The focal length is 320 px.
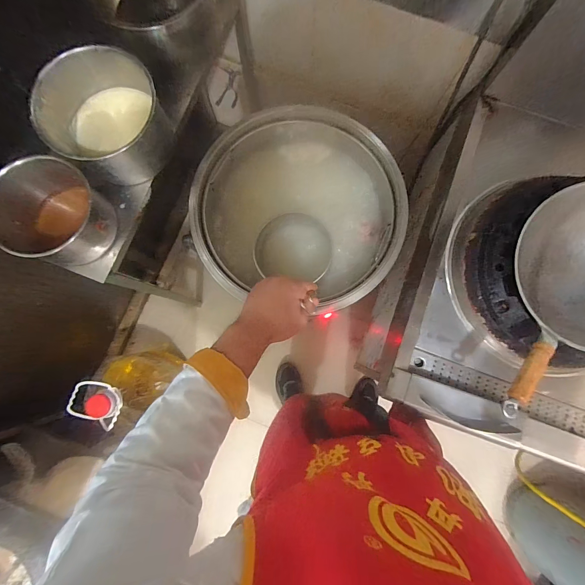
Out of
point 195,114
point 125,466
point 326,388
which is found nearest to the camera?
point 125,466

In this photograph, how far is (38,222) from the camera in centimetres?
69.6

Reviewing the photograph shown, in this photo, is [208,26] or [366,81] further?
[366,81]

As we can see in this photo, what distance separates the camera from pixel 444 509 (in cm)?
31.1

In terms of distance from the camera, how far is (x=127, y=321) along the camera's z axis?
1477 millimetres

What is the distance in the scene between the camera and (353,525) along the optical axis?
9.62 inches

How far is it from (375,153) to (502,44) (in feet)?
1.117

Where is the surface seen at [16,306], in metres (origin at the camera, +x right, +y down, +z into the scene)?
(-0.899, 0.045, 1.021)

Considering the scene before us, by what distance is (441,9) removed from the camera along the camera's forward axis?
27.56 inches

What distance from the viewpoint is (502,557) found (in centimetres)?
29.7

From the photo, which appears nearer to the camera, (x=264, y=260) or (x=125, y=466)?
(x=125, y=466)

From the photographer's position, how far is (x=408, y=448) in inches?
15.76

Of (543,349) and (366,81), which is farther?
(366,81)

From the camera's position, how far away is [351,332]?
147.0 centimetres

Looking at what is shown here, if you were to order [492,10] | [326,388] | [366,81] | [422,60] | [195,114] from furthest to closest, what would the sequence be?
[326,388], [195,114], [366,81], [422,60], [492,10]

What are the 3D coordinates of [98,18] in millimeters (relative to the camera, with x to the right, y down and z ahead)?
(-426, -602, 686)

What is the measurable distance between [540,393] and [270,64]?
3.888 feet

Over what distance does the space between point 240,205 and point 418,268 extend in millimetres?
462

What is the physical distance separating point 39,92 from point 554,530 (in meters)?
1.929

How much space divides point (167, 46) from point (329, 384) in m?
1.336

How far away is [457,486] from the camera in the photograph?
365 mm

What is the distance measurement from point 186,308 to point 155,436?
1167mm

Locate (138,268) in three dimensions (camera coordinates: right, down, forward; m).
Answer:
(-0.713, -0.111, 1.452)
